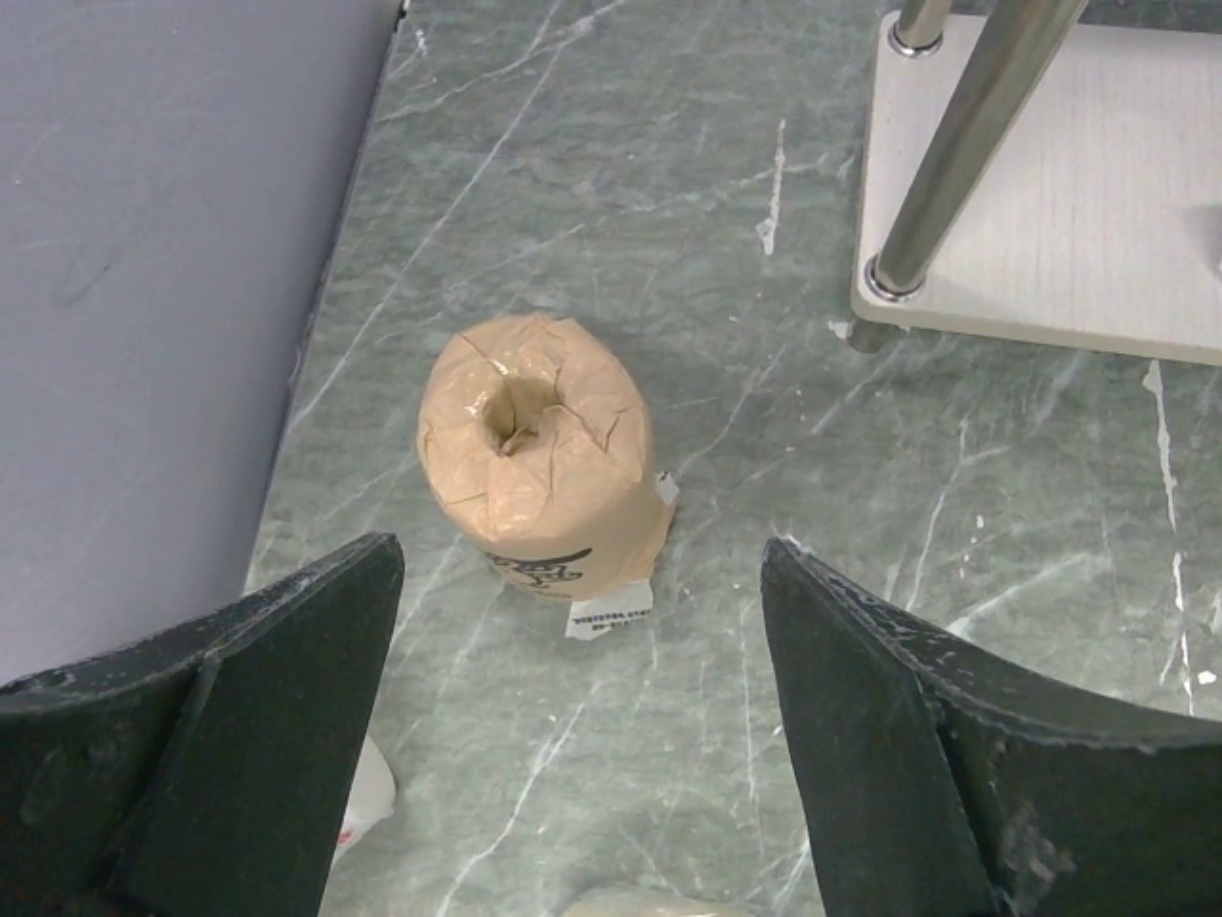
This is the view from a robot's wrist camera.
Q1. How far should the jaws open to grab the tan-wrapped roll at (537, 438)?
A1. 0.094 meters

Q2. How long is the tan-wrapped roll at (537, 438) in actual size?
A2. 0.143 meters

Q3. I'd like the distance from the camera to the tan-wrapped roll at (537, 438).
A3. 0.334 meters

